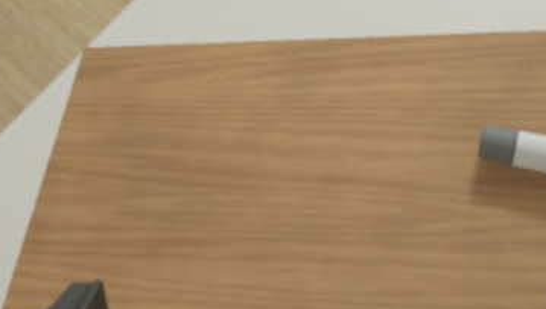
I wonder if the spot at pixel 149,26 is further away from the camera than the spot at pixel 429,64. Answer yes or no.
yes

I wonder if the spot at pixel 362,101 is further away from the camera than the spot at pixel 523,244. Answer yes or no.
yes

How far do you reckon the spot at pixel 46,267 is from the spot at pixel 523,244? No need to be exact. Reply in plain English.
distance from the spot at pixel 46,267 to the spot at pixel 523,244 is roughly 0.18 m

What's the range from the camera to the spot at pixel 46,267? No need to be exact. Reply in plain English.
Seen from the camera, the spot at pixel 46,267 lies at a depth of 0.24 m.

